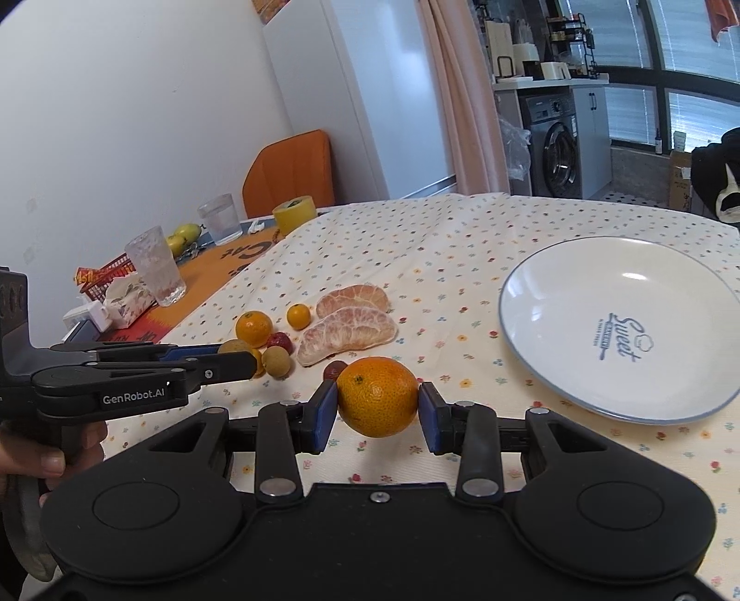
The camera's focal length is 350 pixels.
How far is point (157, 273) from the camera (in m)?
0.479
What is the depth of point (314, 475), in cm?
19.8
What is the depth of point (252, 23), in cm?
100.6
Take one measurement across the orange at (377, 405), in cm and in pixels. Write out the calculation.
Physical span ≈ 3.4 cm
Endpoints: (377, 357), (377, 437)
Span in the image = 437 − 357 = 80 px
